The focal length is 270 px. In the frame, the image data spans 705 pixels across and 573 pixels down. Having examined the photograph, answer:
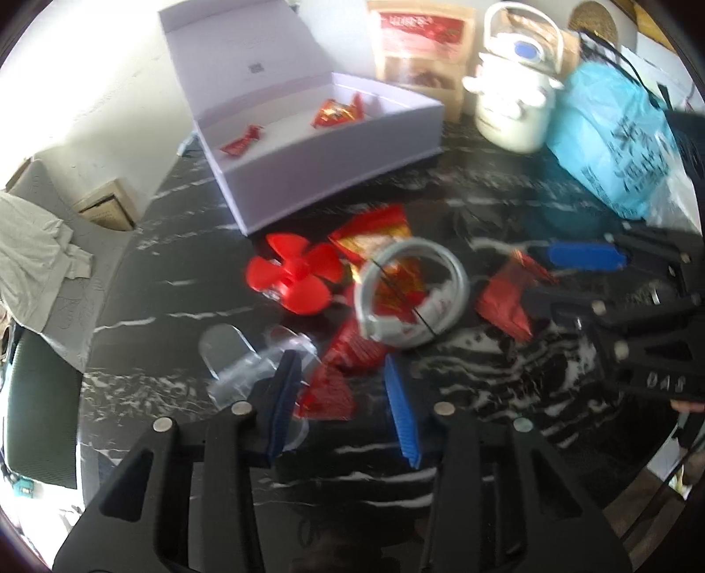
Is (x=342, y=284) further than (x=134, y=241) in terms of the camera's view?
No

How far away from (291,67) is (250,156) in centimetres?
17.3

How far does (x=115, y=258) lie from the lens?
596mm

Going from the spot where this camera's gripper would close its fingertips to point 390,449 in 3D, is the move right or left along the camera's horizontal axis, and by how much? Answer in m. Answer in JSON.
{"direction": "right", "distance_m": 0.023}

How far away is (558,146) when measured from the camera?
0.241 meters

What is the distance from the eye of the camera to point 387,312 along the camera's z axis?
131 millimetres

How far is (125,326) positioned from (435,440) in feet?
0.753

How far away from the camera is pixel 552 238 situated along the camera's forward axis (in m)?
0.181

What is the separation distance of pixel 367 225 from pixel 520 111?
0.229 meters

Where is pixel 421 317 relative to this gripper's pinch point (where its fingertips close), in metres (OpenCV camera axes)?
(0.039, -0.018, 0.003)

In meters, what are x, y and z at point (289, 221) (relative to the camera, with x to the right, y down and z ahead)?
(-0.044, -0.050, 0.211)

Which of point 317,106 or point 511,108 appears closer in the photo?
point 511,108

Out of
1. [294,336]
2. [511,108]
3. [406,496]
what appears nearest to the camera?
[406,496]

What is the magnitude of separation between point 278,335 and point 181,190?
241 mm

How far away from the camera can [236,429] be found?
0.066 meters

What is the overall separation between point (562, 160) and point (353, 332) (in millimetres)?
355

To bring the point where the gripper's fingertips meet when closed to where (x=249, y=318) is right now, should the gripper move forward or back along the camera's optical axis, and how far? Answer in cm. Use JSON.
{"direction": "forward", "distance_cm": 3.3}

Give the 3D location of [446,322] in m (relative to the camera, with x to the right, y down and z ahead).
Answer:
(0.054, 0.020, 0.136)

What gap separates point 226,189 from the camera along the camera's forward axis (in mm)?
175

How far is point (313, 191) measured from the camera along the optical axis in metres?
0.215

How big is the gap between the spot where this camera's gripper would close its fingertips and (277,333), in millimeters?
47

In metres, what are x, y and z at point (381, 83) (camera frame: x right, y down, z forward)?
(0.046, -0.249, 0.266)

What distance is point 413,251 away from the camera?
0.460ft

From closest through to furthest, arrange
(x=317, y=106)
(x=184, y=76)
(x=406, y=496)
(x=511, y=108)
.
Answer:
(x=406, y=496) → (x=511, y=108) → (x=184, y=76) → (x=317, y=106)

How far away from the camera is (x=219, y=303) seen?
6.78 inches

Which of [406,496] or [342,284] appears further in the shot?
[342,284]

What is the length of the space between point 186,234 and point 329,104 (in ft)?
0.744
